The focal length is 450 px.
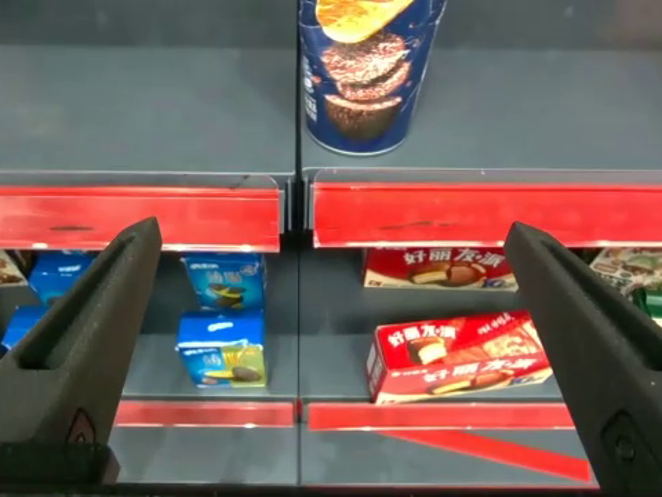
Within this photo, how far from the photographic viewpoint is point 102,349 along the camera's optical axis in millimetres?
85

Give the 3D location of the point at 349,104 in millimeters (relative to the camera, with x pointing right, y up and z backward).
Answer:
(10, 87, -271)

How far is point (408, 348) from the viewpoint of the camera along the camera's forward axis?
564 millimetres

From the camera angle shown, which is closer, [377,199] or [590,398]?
[590,398]

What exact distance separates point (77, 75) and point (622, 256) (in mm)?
657

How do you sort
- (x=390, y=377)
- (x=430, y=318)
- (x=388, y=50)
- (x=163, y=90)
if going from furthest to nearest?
(x=430, y=318) → (x=390, y=377) → (x=163, y=90) → (x=388, y=50)

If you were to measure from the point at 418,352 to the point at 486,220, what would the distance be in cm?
29.1

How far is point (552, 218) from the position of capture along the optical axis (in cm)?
30.9

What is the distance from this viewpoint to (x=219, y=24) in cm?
37.8

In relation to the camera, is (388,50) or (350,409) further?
(350,409)

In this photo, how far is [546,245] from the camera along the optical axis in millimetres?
113

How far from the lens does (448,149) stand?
1.005ft

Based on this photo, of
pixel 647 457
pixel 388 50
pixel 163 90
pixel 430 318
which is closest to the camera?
pixel 647 457

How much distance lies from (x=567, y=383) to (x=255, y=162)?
0.227 metres

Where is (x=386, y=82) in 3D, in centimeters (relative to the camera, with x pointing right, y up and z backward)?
(3.2, 9.6, -26.3)

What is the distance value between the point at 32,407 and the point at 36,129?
287 millimetres

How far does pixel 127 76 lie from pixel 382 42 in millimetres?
197

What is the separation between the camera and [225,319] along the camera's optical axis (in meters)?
0.548

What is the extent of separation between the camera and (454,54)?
1.214 feet

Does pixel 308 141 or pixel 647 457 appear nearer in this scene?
pixel 647 457

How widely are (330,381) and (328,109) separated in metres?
0.454

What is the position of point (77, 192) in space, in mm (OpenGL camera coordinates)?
(-158, 35, -271)

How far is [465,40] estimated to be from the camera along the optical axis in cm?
38.3
